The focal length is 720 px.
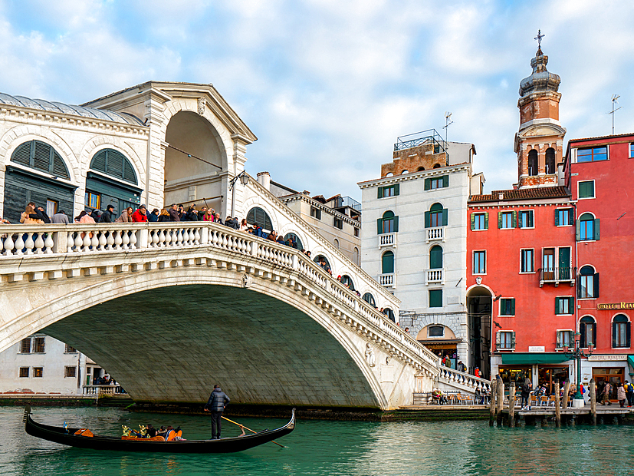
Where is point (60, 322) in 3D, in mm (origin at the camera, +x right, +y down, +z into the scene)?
(-7059, 2336, 19675)

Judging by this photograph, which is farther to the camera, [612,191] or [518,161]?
[518,161]

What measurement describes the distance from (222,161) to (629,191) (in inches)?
619

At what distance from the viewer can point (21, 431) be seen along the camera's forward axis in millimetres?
18777

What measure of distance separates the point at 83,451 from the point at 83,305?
4.24m

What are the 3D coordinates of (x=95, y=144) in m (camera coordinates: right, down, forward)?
(-4.72, -1.98, 15.21)

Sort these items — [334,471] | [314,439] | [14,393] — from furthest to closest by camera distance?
1. [14,393]
2. [314,439]
3. [334,471]

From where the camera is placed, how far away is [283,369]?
21883mm

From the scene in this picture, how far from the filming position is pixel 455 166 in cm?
2839

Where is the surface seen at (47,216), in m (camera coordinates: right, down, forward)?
(-4.68, -0.37, 12.42)

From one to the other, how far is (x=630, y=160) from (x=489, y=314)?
784 centimetres

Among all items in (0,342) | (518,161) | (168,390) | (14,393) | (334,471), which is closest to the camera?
(0,342)

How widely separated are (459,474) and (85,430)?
6.92 meters

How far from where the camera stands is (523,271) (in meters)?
27.6

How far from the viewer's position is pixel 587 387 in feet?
86.4

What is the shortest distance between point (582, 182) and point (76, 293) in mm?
21313

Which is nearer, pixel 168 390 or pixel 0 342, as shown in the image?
pixel 0 342

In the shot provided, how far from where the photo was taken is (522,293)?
2749 cm

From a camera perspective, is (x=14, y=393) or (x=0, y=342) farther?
(x=14, y=393)

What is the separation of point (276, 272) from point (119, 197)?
12.8 feet

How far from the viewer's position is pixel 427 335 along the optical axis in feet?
92.9

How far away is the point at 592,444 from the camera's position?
52.0ft

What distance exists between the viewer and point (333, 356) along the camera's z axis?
2019cm
